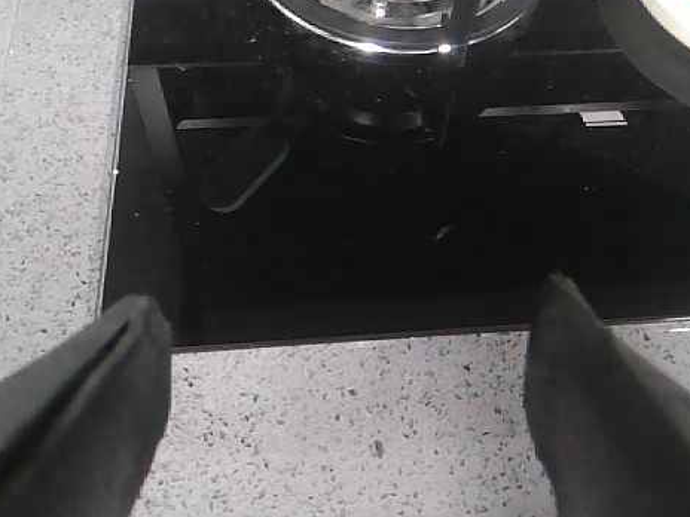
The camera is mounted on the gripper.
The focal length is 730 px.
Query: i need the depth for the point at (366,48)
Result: 36.7cm
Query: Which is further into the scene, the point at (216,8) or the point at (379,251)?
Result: the point at (216,8)
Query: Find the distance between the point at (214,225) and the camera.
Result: 32.5cm
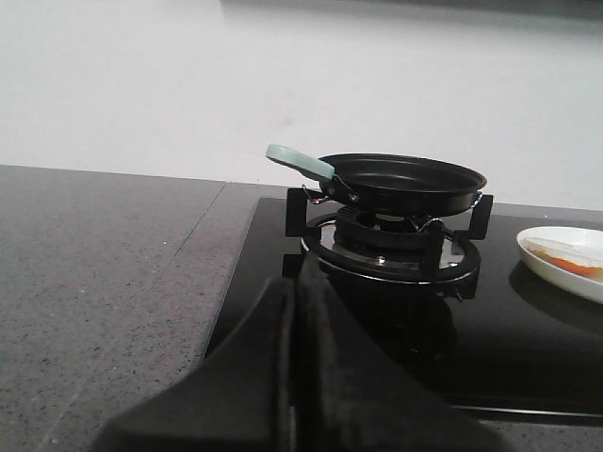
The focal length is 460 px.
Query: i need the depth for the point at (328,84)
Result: 70.0cm
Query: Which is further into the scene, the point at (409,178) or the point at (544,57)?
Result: the point at (544,57)
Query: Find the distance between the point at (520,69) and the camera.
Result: 69.8cm
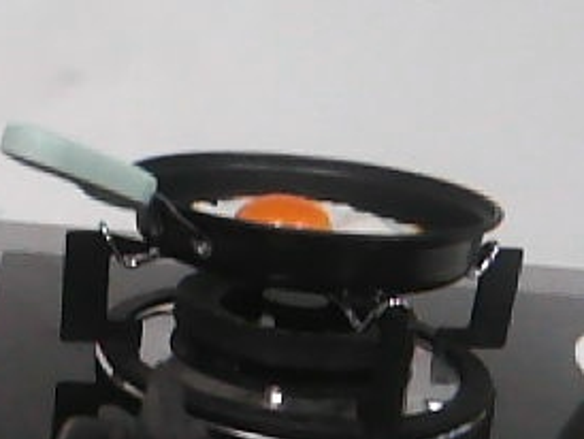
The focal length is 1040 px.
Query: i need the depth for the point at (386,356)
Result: 42.4cm
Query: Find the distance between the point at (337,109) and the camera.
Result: 74.6cm
